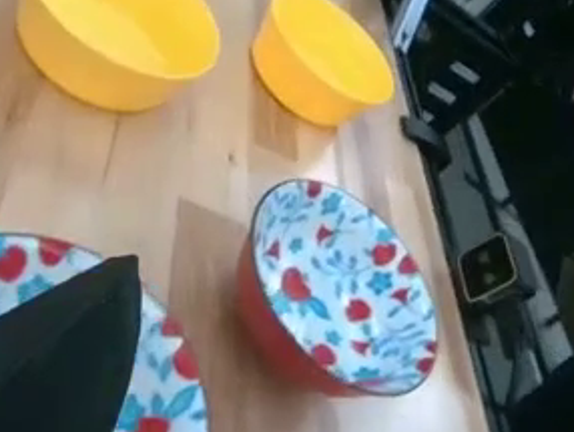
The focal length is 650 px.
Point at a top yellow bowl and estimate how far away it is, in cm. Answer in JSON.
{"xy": [338, 47], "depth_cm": 54.9}
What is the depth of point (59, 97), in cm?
35.4
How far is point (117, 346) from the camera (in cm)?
9.4
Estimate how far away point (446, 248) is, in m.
0.518
